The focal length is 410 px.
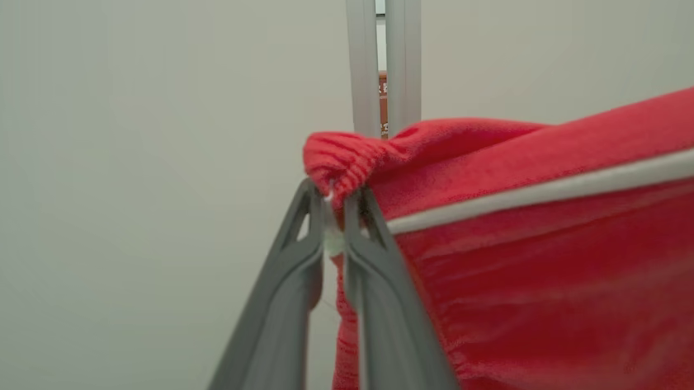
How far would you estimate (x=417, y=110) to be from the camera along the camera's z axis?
0.46 metres

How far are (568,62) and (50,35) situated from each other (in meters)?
0.56

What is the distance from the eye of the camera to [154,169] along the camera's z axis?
16.90 inches

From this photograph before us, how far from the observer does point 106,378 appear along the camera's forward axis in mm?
496

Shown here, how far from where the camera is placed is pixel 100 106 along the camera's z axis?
400 mm

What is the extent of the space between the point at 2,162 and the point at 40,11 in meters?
0.17

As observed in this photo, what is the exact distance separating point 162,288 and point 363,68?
1.137 ft

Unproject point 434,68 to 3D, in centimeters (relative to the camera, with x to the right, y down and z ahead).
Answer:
(9.7, -14.1, 44.4)

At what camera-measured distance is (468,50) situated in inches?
17.43

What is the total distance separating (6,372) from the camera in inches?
18.62

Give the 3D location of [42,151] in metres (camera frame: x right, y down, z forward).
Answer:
(-0.324, -0.046, 0.403)

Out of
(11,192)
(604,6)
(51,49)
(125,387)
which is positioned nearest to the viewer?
(51,49)

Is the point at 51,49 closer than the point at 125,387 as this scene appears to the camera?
Yes

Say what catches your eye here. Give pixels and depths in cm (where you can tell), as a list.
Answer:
- garment [600,280]
- upright aluminium post [404,9]: 42.1 cm

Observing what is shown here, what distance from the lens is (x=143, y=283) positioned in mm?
467

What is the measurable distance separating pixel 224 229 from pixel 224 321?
0.12 metres

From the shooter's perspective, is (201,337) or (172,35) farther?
(201,337)

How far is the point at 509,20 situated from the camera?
43.9cm
